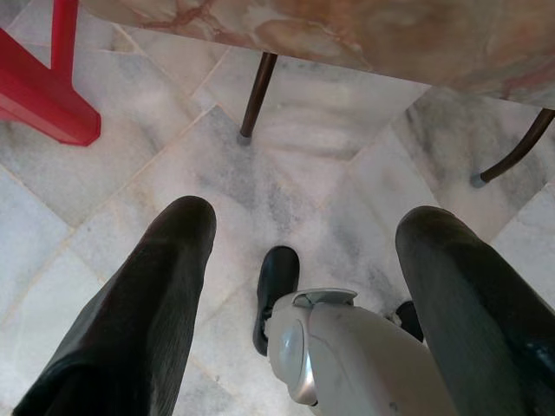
point-to-point distance the point at column 541, row 223–the point at column 461, row 154 (millimetres): 227
distance between the point at column 276, row 197 and the point at column 138, row 210 (millimetres): 252
depth reading for the point at column 461, row 154 (millimetres): 707
the point at column 462, row 190–the point at column 250, row 26 distance (millimetres): 549
the point at column 541, row 223 distance to camera (millimetres): 726
more distant: the point at column 250, row 26 or the point at column 276, row 197: point at column 276, row 197
